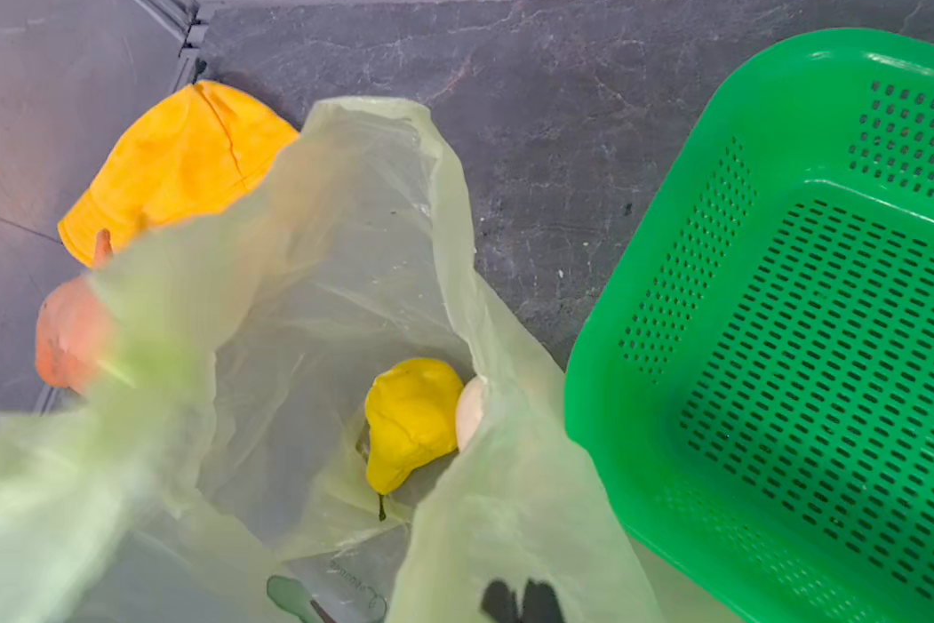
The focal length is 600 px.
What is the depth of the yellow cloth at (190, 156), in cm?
60.5
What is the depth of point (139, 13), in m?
0.672
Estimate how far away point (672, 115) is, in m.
0.440
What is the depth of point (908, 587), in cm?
30.9
